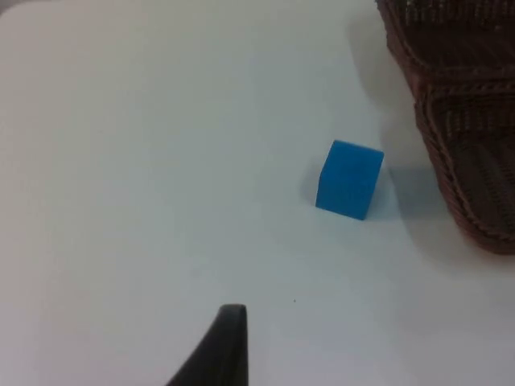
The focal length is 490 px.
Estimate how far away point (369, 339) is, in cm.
40.2
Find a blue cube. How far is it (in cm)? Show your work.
Pixel: (349, 174)
Opposite edges: (338, 213), (358, 145)
Span in pixels = sqrt((358 - 338)**2 + (213 - 145)**2) = 71 px
Real span ~ 6.7 cm
Distance = focal length * real span / span in pixels = 490 * 6.7 / 71 = 46.2 cm
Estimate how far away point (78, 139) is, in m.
0.543
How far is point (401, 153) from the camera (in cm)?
52.4
